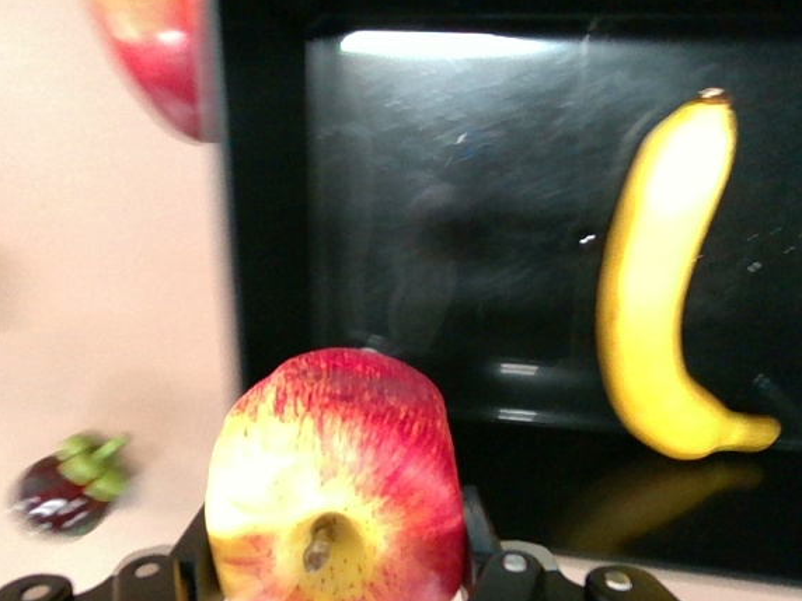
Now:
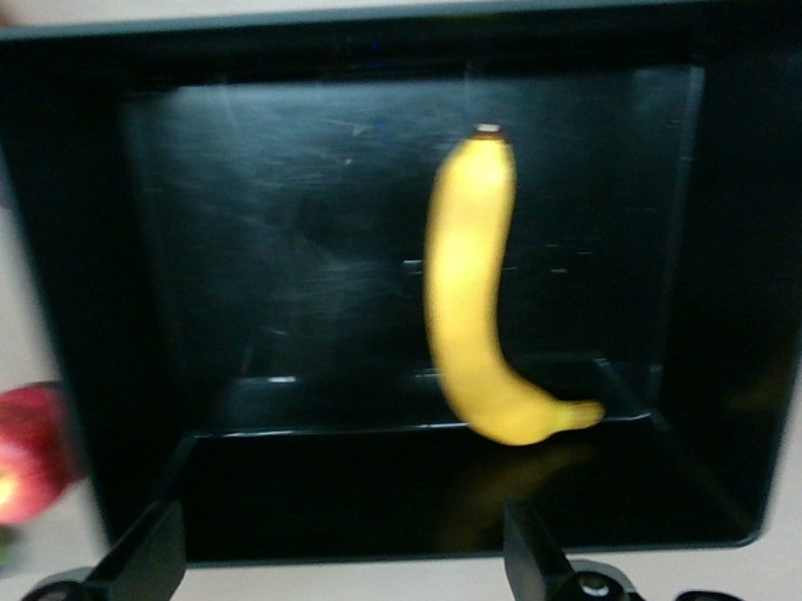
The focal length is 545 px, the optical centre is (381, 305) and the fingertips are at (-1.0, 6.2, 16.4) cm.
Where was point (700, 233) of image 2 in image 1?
out of view
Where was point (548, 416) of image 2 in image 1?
[719, 430]
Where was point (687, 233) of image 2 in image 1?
out of view
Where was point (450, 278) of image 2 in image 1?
[646, 256]
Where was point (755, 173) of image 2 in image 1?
out of view
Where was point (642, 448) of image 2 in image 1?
out of view
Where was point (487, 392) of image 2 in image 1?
[659, 392]
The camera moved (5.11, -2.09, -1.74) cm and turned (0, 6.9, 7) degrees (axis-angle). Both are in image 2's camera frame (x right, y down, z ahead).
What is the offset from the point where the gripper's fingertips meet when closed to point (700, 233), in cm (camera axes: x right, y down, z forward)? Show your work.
Same point in image 1: out of view, so can't triangulate
Depth by eye ≈ 28.8 cm
Right of the camera ≈ 17.0 cm
Down from the camera ≈ -3.9 cm
From the fingertips = (right, down, depth) - fingertips = (17.0, -3.9, 28.8) - (-1.0, 6.2, 16.4) = (18.0, -10.1, 12.4) cm
Between the fingers? no
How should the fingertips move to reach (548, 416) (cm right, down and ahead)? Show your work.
Same point in image 1: (719, 430)
Lens distortion: small
Corrected for the turn = (719, 430) rotated by (0, -6.9, -7) degrees = (646, 386)
Parallax in x = 646 - 548 = 98 px
Pixels from centre = 646 - 381 = 265 px
Depth = (focal length · move right - pixels from centre · move ahead) / parallax = (545 · 5.11 - 265 · (-1.74)) / 98 = (2784.95 - (-461.1)) / 98 = 3246.05 / 98 = 33.1 cm
Right of the camera = (x - centre x) · depth / focal length = (548 - 381) · 33.1 / 545 = 10.1 cm
Down from the camera = (y - centre y) · depth / focal length = (416 - 305) · 33.1 / 545 = 6.7 cm
From the fingertips = (right, down, depth) - fingertips = (10.1, 6.7, 33.1) - (-1.0, 6.2, 16.4) = (11.1, 0.5, 16.7) cm
Between the fingers? no
